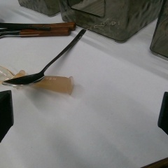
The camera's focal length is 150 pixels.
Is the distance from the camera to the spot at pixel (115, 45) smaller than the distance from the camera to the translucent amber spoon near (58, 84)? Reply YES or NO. NO
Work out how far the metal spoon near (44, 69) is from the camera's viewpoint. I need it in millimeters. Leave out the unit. 196
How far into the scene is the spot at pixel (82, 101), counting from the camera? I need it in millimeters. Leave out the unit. 170
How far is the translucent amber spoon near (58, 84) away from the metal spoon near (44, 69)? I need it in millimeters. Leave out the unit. 38
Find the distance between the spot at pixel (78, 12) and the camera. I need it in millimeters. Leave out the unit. 258
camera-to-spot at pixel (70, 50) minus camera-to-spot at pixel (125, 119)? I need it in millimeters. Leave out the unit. 86
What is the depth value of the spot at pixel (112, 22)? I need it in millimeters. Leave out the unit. 222
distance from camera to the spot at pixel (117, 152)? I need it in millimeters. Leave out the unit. 132
